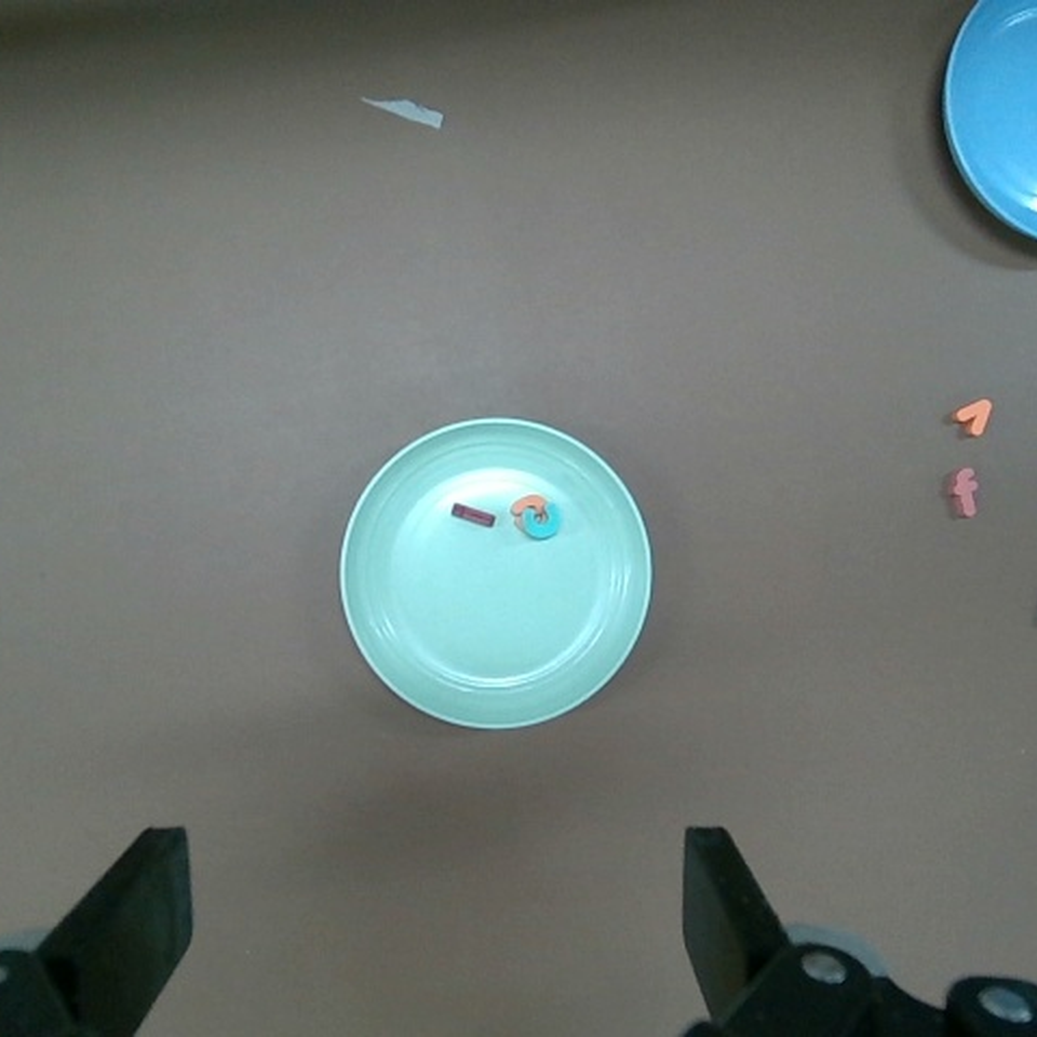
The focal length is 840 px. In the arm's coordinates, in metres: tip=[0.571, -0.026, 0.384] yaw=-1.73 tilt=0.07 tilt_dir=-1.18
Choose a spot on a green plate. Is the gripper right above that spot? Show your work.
Green plate: at (441, 627)
Going straight down, the gripper lands at: (442, 593)
Gap right in the picture ≈ 0.000 m
Gap up in the picture ≈ -0.022 m
Picture right, in the arm's axes = (cos(yaw), sin(yaw)) = (cos(-1.73), sin(-1.73)) = (-0.159, -0.987)
Picture up, in the arm's axes = (-sin(yaw), cos(yaw)) = (0.987, -0.159)
Move = gap right × picture right + gap up × picture up = 0.000 × (-0.159, -0.987) + (-0.022) × (0.987, -0.159) = (-0.022, 0.003) m
Goal = tip + move = (0.571, -0.026) + (-0.022, 0.003) = (0.549, -0.023) m
Length of the move = √((-0.022)² + 0.003²) = 0.022 m
Lined up (within 0.02 m)? 0.022 ≥ 0.02, so no
